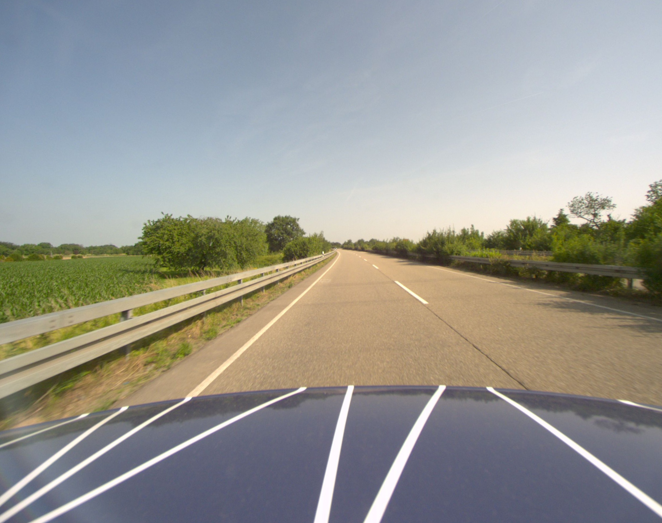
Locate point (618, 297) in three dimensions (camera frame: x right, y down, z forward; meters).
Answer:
(7.81, 0.98, 6.79)

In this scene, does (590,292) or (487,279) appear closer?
(590,292)

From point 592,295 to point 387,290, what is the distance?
622 centimetres

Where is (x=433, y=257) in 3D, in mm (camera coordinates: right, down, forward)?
(9040, -387, 23081)

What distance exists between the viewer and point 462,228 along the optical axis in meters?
54.2

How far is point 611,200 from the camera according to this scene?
1441 inches

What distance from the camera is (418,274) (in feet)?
50.6

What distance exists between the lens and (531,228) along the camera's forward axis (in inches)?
1285

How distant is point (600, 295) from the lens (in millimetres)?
7415

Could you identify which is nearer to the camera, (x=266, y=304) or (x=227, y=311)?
(x=227, y=311)

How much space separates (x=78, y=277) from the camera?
1108 inches

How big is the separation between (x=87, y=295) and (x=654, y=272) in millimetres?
27197

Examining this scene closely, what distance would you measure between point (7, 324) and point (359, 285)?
46.4 feet

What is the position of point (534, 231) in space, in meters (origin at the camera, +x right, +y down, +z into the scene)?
(26.66, -3.88, 33.24)

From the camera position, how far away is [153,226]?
122ft

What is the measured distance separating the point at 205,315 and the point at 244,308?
8.69 feet

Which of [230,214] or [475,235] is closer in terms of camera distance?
[230,214]

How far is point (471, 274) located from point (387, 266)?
28.0 feet

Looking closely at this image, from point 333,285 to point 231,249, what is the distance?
81.8 ft

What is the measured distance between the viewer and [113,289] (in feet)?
72.7

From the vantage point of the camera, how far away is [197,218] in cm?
3565

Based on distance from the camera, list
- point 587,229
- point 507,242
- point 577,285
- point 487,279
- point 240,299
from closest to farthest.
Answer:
point 240,299, point 577,285, point 487,279, point 507,242, point 587,229

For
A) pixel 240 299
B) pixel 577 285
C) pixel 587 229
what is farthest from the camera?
pixel 587 229
